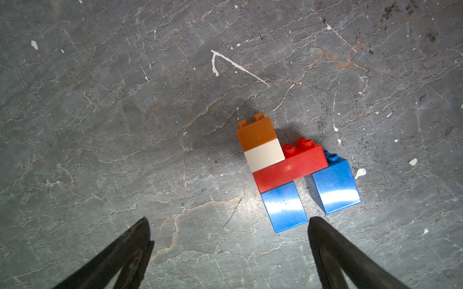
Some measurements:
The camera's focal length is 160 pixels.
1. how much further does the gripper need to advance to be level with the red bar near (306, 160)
2.1 inches or so.
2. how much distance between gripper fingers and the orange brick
Around 2.9 inches, I'd say.
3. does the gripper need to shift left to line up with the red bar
no
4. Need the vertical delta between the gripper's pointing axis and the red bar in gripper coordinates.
Offset is 0.4 inches up.
